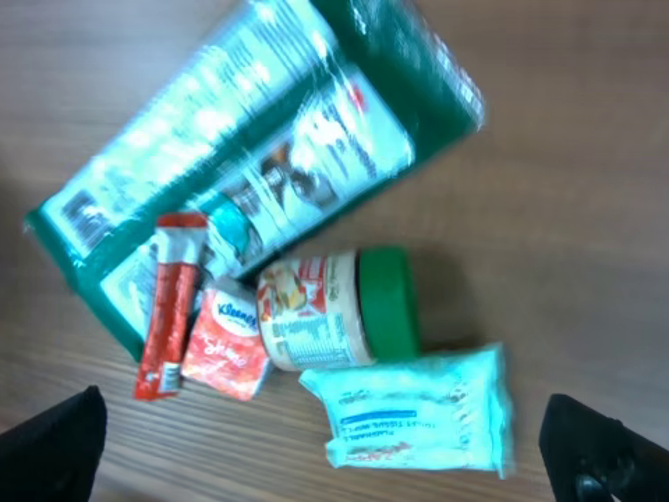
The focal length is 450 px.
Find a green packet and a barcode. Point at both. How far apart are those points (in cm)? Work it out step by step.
Green packet: at (322, 95), depth ≈ 27.0 cm
Barcode: at (91, 223), depth ≈ 32.3 cm
Difference across the image ≈ 18.2 cm
Depth difference = 32.3 − 27.0 = 5.3 cm
Total distance = √(difference across the image² + depth difference²) = √(18.2² + 5.3²) = 19.0 cm
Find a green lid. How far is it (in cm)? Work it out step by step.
Position in the image: (388, 304)
Edge pixels: (381, 247), (394, 362)
Size in pixels = √((394 − 381)² + (362 − 247)²) = 116 px
Actual size ≈ 6.3 cm
Distance from the camera = focal length × actual size ÷ size in pixels = 450 × 6.3 ÷ 116 = 24.4 cm
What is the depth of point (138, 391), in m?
0.338
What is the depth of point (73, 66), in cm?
31.9
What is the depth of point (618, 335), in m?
0.270
